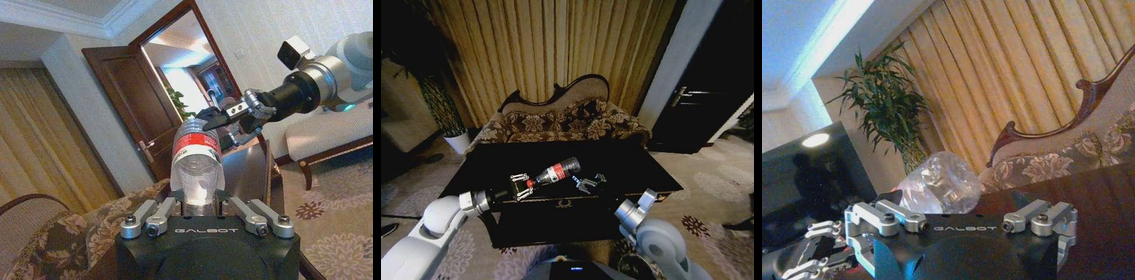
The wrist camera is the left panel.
The range from the camera to the point at 217,81 is 8.7 feet.
The point at 312,179 is at a depth of 6.5 feet.
The distance from the camera to the point at 91,82 is 7.3 feet.
